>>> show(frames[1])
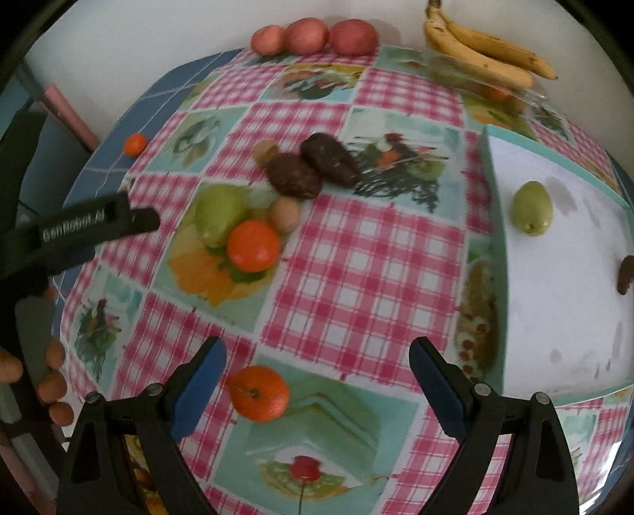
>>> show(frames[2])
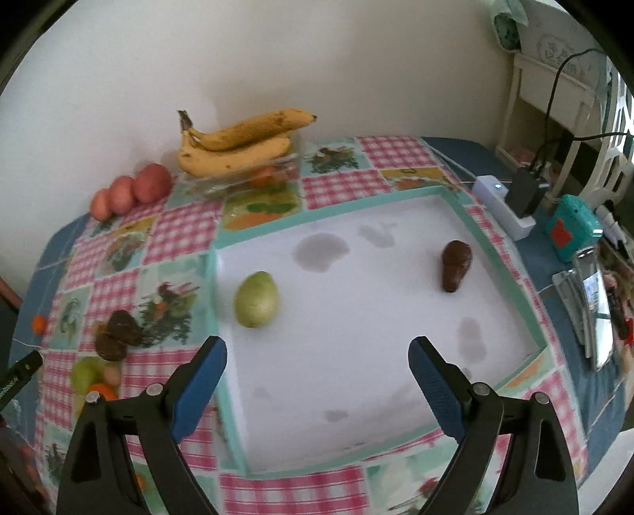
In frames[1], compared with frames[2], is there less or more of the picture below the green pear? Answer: more
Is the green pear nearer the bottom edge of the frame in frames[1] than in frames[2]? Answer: no
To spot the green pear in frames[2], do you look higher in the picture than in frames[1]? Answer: no
